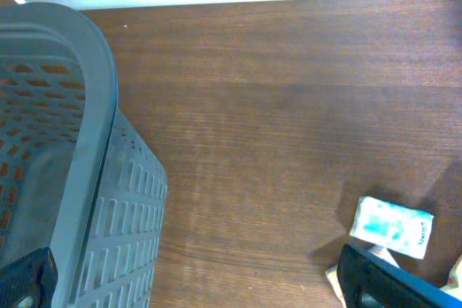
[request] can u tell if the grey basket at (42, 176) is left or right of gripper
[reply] left
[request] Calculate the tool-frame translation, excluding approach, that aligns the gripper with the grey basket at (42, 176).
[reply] It's 0.249 meters left and 0.150 meters down in the gripper's frame.
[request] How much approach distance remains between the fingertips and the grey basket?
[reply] Roughly 0.322 meters ahead of the tips.
